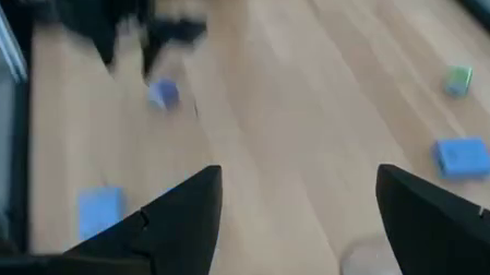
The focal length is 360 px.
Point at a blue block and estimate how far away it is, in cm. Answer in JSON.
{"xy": [462, 156], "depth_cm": 42.5}
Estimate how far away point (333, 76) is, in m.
0.536
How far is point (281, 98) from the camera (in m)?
0.517
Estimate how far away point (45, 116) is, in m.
0.521
